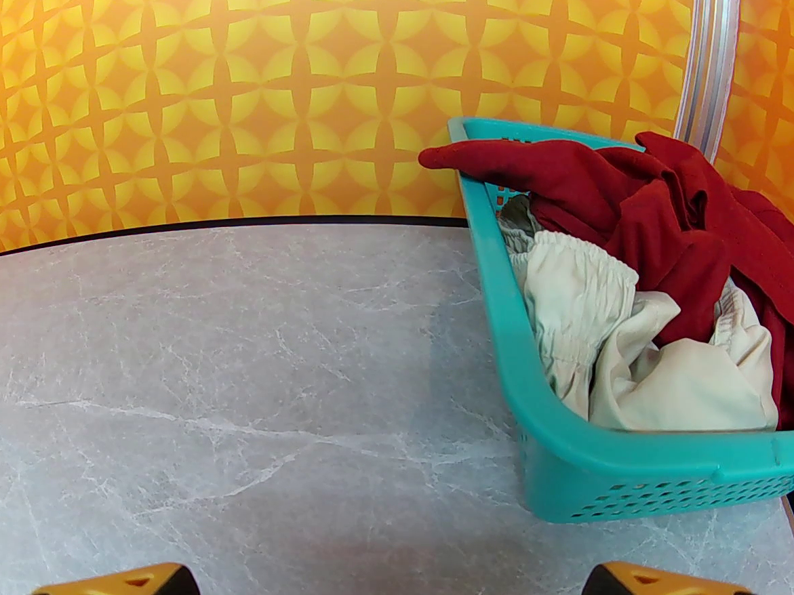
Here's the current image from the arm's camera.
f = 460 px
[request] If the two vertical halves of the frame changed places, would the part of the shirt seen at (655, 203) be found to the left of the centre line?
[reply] yes
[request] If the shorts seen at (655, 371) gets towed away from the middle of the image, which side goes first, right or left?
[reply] right
